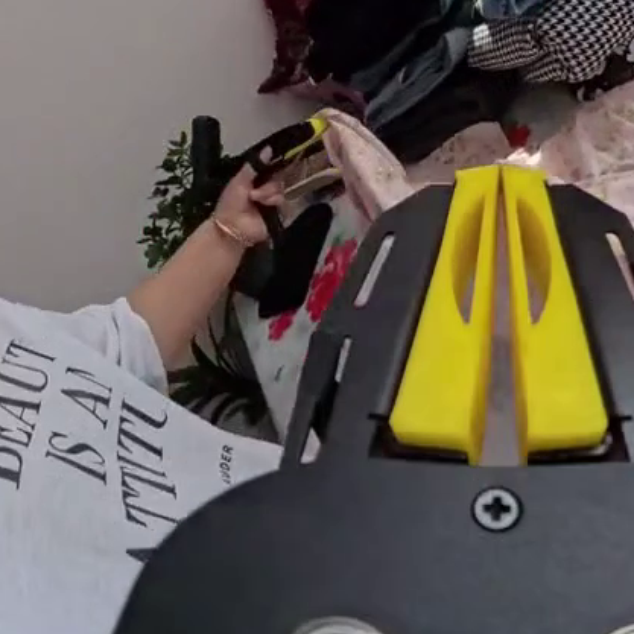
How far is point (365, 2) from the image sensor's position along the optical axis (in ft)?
2.084

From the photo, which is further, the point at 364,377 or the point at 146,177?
the point at 146,177

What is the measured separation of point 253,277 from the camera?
1.331 m

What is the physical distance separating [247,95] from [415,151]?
96.3 cm

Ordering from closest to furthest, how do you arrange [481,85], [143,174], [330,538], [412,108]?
[330,538] → [481,85] → [412,108] → [143,174]

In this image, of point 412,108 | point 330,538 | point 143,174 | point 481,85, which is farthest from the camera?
point 143,174

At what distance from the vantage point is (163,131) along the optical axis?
1.537 m

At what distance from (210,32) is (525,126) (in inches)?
54.03

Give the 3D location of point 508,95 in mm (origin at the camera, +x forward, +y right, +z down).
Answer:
(646, 336, -400)

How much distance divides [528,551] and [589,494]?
0.011 meters

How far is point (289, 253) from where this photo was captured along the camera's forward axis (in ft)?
3.984

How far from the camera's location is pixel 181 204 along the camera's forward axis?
4.134ft

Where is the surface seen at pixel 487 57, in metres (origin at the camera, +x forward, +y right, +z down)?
(0.543, 0.250, -0.404)

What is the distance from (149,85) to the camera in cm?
147.1

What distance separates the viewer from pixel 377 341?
3.12 inches

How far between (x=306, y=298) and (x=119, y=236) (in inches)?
37.57

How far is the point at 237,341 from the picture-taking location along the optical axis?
5.266 feet

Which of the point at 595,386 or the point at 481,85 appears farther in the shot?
the point at 481,85

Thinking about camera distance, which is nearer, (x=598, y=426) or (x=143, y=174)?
(x=598, y=426)

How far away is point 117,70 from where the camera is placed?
1.431 meters

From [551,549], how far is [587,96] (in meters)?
0.661

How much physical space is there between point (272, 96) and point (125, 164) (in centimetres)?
63.3

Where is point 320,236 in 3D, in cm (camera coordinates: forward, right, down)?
(115.4, 0.5, -21.2)
